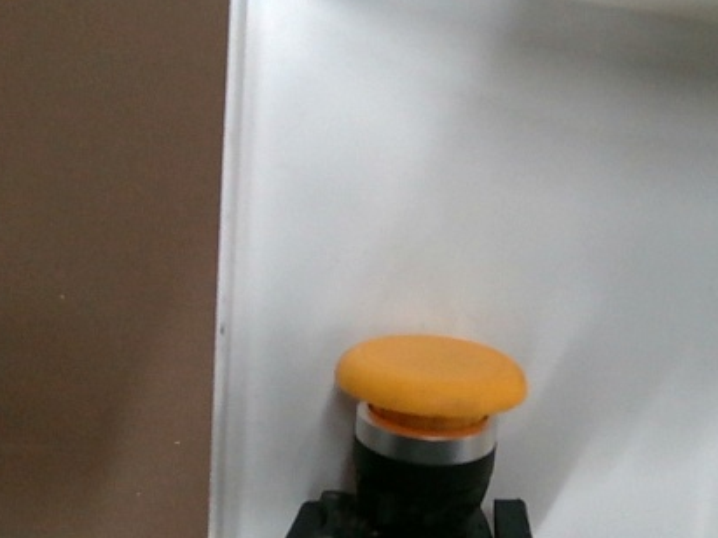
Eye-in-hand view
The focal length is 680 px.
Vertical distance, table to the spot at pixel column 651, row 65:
20.7 cm
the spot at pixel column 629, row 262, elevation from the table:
20.7 cm
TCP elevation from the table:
21.2 cm
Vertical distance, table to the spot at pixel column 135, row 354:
0.0 cm
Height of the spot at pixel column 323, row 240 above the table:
20.3 cm
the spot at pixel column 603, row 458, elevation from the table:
20.4 cm
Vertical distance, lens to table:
36.2 cm
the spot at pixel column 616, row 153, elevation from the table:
20.7 cm
